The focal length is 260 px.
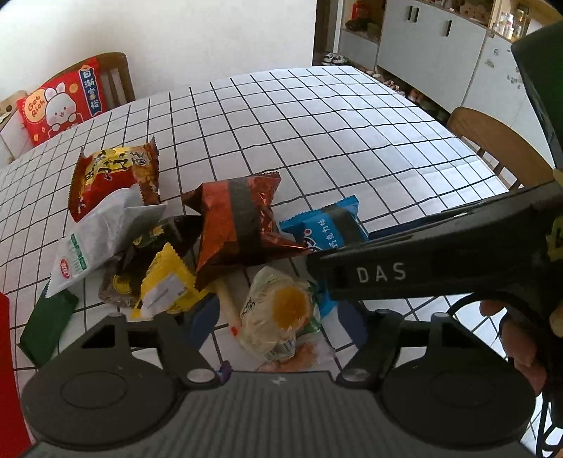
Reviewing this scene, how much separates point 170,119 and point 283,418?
15.51 inches

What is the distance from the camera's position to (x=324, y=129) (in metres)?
0.324

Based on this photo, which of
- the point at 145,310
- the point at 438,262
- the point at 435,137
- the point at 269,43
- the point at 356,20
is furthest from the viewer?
the point at 356,20

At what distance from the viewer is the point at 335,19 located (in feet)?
6.783

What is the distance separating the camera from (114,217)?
0.170m

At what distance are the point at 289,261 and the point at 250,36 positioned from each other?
1.069m

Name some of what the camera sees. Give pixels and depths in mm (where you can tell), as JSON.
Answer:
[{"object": "red-yellow bag", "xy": [112, 176], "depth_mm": 199}, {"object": "yellow packet", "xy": [165, 285], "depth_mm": 164}, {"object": "white packet", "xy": [98, 239], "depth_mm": 170}, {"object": "green packet", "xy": [45, 323]}, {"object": "copper-red bag", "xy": [236, 229], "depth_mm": 170}]

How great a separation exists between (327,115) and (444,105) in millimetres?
1908

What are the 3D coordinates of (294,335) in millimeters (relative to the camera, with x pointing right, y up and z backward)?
(10, -63, -157)

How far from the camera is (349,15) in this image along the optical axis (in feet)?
6.570

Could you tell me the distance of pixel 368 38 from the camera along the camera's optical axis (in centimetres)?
191.1

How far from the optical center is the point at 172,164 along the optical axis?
0.926 ft

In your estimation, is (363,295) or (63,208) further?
(63,208)

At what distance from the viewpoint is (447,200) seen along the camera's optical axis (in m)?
0.260

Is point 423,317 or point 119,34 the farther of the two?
point 119,34

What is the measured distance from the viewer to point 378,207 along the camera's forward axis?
0.250 meters

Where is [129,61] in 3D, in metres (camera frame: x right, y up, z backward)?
(-0.573, 0.667, -0.726)

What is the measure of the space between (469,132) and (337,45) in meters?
2.683
